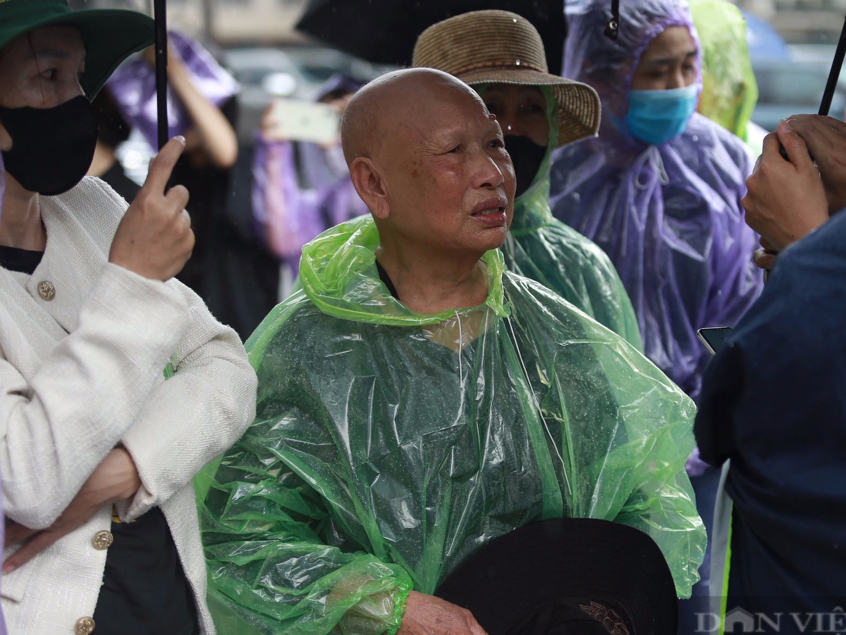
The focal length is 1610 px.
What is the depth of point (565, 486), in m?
2.023
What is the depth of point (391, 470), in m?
1.980
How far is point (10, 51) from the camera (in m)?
1.792
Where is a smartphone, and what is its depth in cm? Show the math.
Pixel: (306, 121)
Endpoints: (271, 114), (338, 127)
Span in the image = √((338 - 271)² + (127 - 114)²) = 68 px
Physical span ≈ 15.8 cm
Distance = focal length × physical span / span in the image = 1610 × 15.8 / 68 = 374.1 cm
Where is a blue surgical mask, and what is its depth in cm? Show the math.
Pixel: (659, 113)
Endpoints: (626, 129), (699, 93)
Span in the image = √((699 - 626)² + (129 - 93)²) = 81 px
Physical span ≈ 14.6 cm
Distance = focal length × physical span / span in the image = 1610 × 14.6 / 81 = 290.2 cm
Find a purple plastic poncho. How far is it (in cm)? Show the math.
Pixel: (300, 189)
Endpoints: (279, 259), (337, 74)
Span in the image = √((337 - 279)² + (259 - 74)²) = 194 px
Physical span ≈ 43.1 cm
Distance = focal length × physical span / span in the image = 1610 × 43.1 / 194 = 357.7 cm
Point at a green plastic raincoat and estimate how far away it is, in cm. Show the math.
Pixel: (566, 251)
Endpoints: (473, 86), (638, 349)
Span in the image = √((638 - 473)² + (349 - 86)²) = 310 px
Physical span ≈ 48.0 cm
Distance = focal length × physical span / span in the image = 1610 × 48.0 / 310 = 249.3 cm
